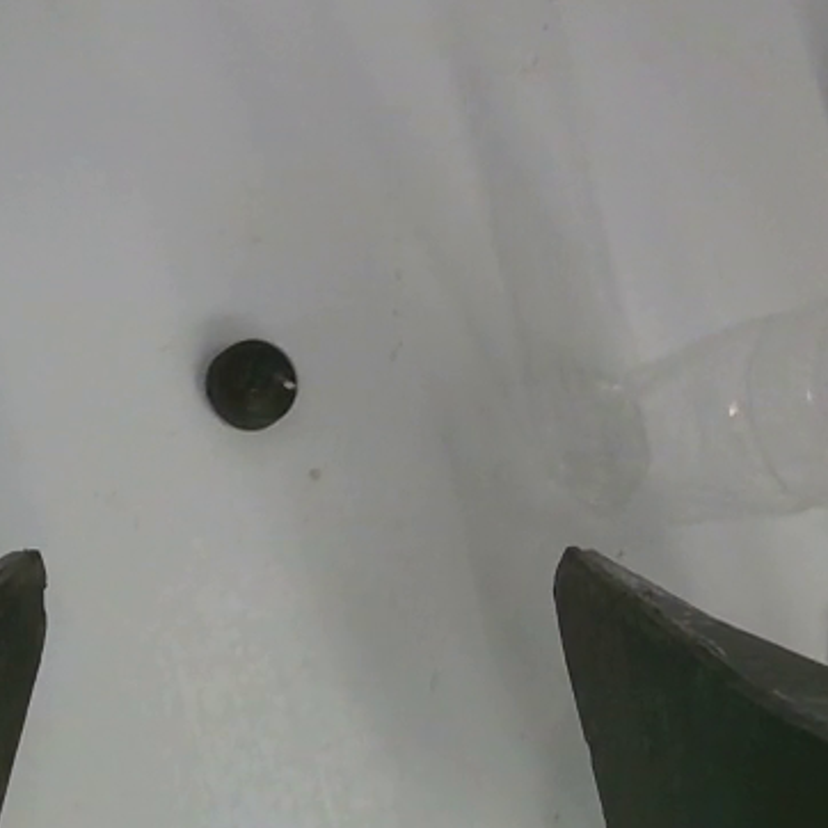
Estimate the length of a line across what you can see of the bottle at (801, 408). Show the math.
Real size ≈ 5.8 cm
Edges: (786, 315), (817, 507)
Size in pixels = √((817 − 786)² + (507 − 315)²) = 194 px
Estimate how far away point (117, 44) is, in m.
0.310
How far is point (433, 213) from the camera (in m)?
0.350
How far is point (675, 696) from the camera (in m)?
0.101
